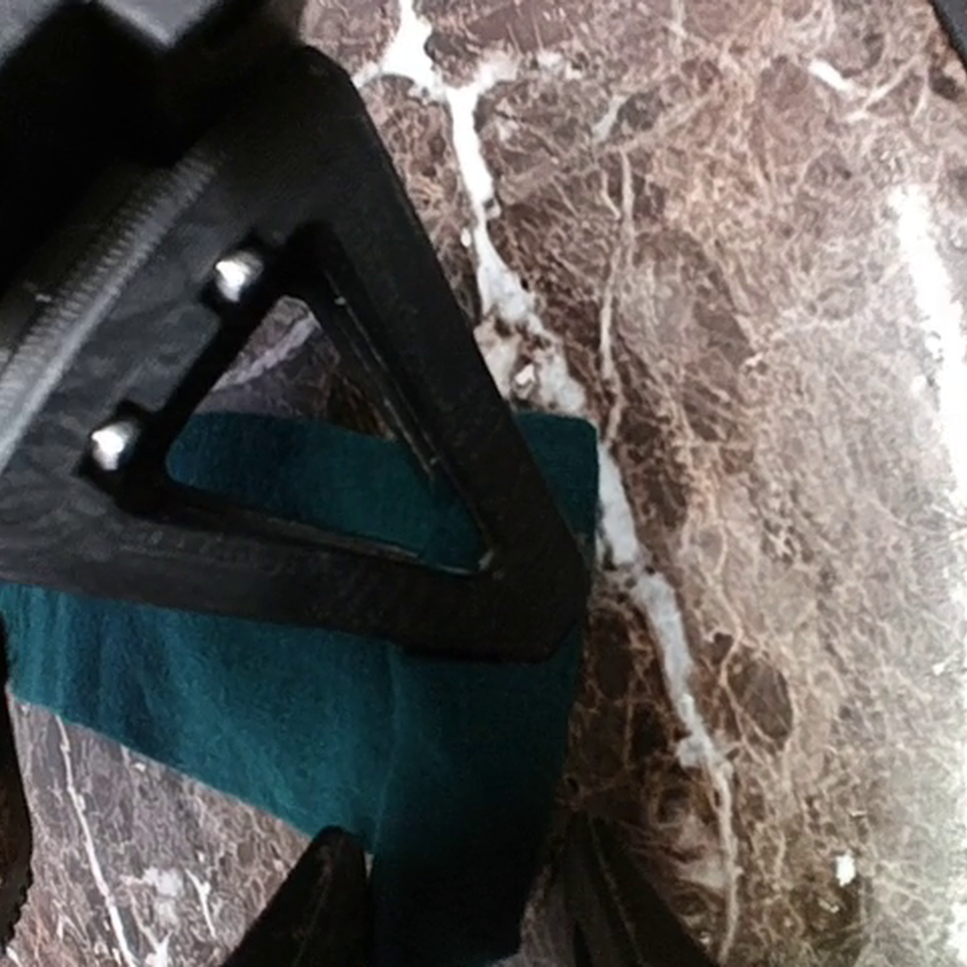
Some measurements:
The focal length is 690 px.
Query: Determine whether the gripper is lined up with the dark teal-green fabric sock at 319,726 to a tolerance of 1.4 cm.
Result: no
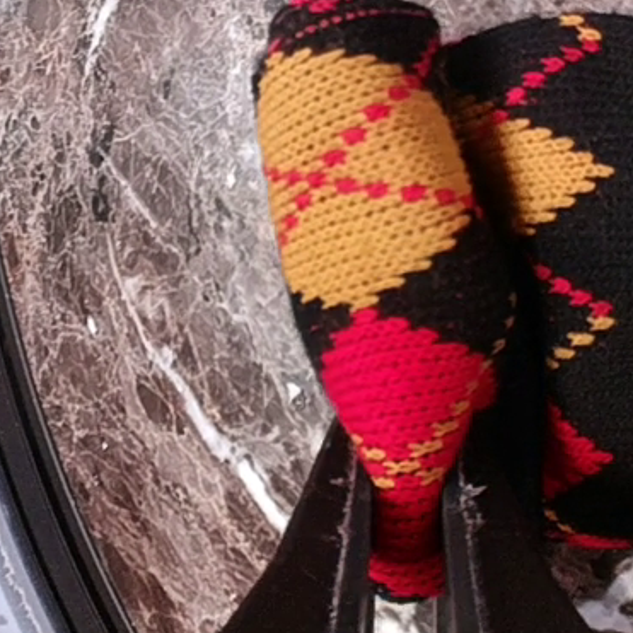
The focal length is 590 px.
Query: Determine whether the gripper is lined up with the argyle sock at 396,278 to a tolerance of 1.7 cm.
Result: no
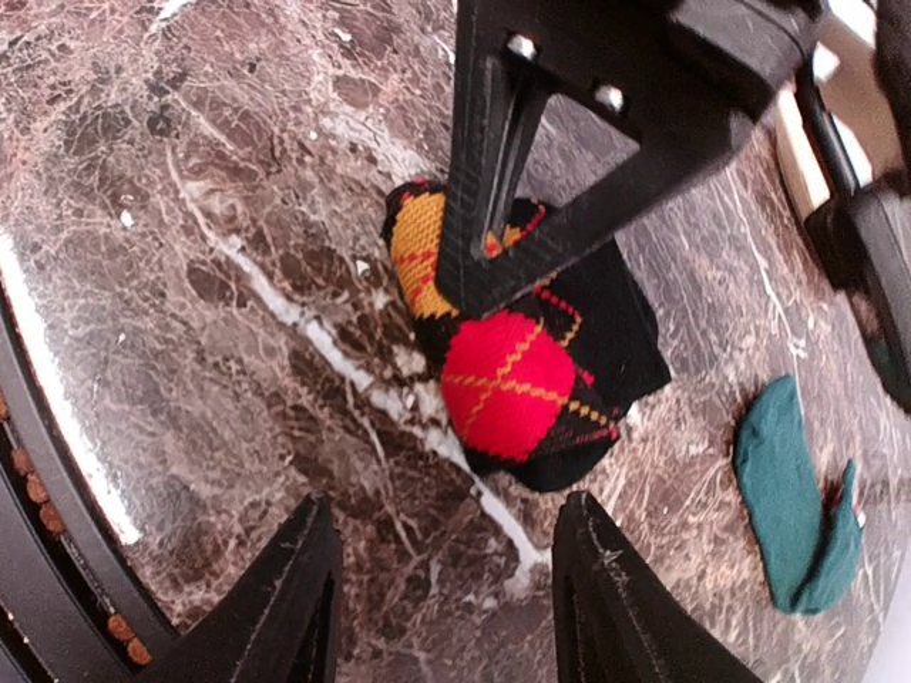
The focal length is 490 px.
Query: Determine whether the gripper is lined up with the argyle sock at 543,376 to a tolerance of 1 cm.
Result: no
